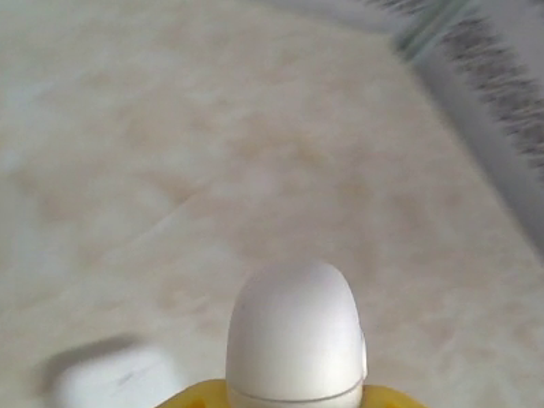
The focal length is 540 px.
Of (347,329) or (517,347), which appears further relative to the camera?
(517,347)

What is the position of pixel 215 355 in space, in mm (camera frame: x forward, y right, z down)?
(314, -33, 89)

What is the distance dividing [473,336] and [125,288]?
1.076 feet

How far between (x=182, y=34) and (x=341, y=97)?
0.644 feet

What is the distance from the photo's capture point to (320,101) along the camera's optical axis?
22.47 inches

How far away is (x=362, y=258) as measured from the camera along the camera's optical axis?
1.480 ft

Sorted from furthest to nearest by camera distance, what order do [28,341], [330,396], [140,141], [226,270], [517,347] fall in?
1. [517,347]
2. [140,141]
3. [226,270]
4. [28,341]
5. [330,396]

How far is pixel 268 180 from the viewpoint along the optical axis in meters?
0.439

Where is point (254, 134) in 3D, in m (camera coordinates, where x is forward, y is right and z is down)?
(0.467, -0.014, -0.060)

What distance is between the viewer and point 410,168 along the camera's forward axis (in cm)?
60.2

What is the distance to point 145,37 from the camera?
0.457m

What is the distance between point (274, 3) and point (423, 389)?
47.6cm

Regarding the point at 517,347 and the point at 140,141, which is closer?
the point at 140,141

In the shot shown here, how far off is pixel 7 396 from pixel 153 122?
22.1cm

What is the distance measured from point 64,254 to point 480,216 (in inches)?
19.70

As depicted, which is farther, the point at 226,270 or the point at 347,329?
the point at 226,270

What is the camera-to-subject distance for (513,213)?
765 millimetres

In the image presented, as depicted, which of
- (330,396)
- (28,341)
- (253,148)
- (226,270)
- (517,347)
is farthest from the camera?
(517,347)

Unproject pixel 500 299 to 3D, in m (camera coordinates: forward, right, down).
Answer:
(0.550, 0.240, 0.100)

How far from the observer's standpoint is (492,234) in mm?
626

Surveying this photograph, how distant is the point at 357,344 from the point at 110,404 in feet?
0.638

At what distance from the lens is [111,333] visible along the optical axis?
285 mm

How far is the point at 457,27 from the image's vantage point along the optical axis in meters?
0.810
